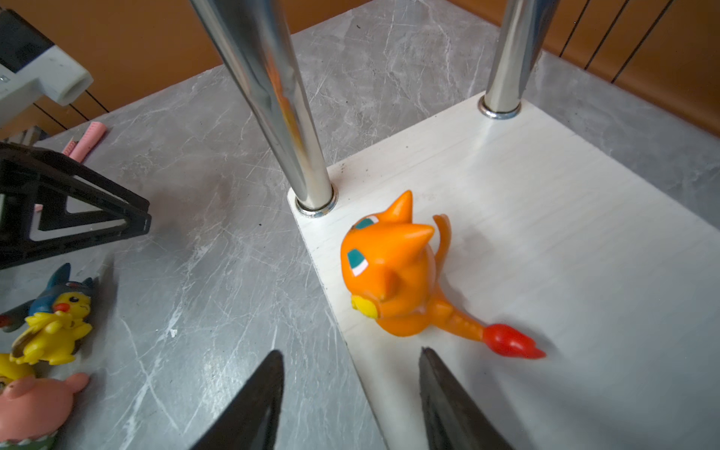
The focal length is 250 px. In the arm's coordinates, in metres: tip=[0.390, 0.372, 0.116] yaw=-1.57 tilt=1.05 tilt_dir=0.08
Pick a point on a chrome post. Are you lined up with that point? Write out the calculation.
Chrome post: pixel (288, 117)
Going straight down, the gripper lands at: (358, 369)
Gap right in the image ≈ -0.024 m
Gap up in the image ≈ 0.094 m
Image right, in the arm's axes = (cos(yaw), sin(yaw)) = (cos(-1.57), sin(-1.57)) = (0.001, -1.000)
Image up, in the arm's axes = (-sin(yaw), cos(yaw)) = (1.000, 0.001)
Move = gap right * image right + gap up * image up = -0.024 * (0.001, -1.000) + 0.094 * (1.000, 0.001) = (0.094, 0.024) m
Goal = tip + move = (0.390, 0.372) + (0.094, 0.024) = (0.484, 0.396) m
Length of the move = sqrt(0.094^2 + 0.024^2) = 0.097 m
Lined up (within 0.02 m)? 0.097 >= 0.02, so no
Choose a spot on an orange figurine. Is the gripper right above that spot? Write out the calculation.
Orange figurine: pixel (389, 272)
Going straight down, the gripper lands at: (358, 369)
Gap right in the image ≈ 0.017 m
Gap up in the image ≈ 0.023 m
Image right, in the arm's axes = (cos(yaw), sin(yaw)) = (cos(-1.57), sin(-1.57)) = (0.001, -1.000)
Image up, in the arm's axes = (-sin(yaw), cos(yaw)) = (1.000, 0.001)
Move = gap right * image right + gap up * image up = 0.017 * (0.001, -1.000) + 0.023 * (1.000, 0.001) = (0.023, -0.017) m
Goal = tip + move = (0.390, 0.372) + (0.023, -0.017) = (0.413, 0.355) m
Length of the move = sqrt(0.023^2 + (-0.017)^2) = 0.029 m
Lined up (within 0.02 m)? 0.029 >= 0.02, so no
